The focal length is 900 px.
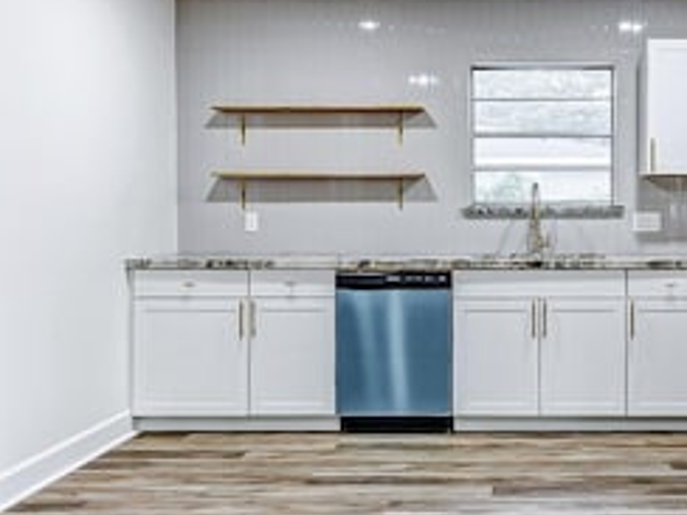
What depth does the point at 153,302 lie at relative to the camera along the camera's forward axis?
501cm

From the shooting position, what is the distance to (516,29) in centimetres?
507

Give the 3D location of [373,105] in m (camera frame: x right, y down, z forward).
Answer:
(0.19, -0.88, 5.28)

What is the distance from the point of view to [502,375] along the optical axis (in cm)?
466

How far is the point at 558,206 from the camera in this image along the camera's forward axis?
5.05 m

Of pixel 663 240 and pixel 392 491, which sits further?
pixel 663 240

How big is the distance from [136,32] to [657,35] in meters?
2.84

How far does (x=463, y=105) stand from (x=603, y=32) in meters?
0.92

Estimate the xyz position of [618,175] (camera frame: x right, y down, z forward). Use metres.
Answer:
(1.58, -0.47, 4.99)

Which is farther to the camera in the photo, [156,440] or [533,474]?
[156,440]

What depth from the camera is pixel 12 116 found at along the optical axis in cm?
394

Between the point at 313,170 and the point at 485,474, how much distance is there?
2198 mm

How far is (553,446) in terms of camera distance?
4382mm

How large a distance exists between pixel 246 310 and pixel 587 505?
7.09 ft

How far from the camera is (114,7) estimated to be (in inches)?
189

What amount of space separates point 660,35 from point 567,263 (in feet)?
4.95

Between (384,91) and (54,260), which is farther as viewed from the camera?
(384,91)

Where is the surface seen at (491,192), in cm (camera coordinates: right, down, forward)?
(87, -38, 520)

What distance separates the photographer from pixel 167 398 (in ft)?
16.5

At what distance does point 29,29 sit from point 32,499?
1918mm

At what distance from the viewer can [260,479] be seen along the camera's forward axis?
13.5ft
